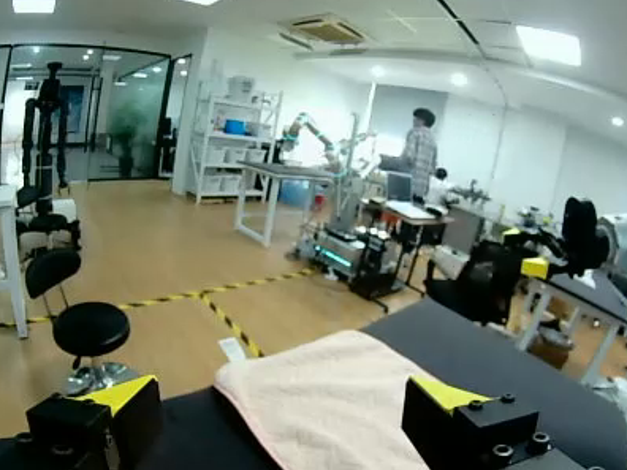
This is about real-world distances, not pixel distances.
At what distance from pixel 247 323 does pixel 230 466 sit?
1568mm

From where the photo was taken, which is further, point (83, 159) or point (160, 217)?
point (83, 159)

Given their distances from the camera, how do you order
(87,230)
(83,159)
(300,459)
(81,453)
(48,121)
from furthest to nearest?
(83,159)
(87,230)
(48,121)
(300,459)
(81,453)

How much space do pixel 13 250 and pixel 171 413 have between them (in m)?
1.324

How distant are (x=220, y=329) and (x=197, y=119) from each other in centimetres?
290.6

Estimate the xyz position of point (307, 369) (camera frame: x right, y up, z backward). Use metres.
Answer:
(-0.006, -0.209, -0.494)

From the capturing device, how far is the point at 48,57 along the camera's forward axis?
2.935 m

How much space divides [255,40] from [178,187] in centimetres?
218.4

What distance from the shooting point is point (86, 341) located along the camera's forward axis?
2.924ft

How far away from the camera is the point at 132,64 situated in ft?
12.115

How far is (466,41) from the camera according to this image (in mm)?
2637

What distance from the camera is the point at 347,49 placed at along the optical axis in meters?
3.784

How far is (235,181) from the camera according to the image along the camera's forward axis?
413.1 cm

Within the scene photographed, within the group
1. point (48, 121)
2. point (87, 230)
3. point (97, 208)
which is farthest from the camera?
point (97, 208)

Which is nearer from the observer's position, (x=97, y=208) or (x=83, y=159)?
(x=97, y=208)

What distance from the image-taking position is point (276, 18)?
118.89 inches

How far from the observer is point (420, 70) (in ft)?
11.847

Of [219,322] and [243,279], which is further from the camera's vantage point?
[243,279]

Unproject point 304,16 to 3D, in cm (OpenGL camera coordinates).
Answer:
(-3.0, 225.5, -293.2)

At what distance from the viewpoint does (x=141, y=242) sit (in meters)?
2.493

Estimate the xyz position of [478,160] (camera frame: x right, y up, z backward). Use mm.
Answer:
(2237, 1014, -4060)

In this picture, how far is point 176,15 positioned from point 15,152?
101.76 inches

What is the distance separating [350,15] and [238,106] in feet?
5.701
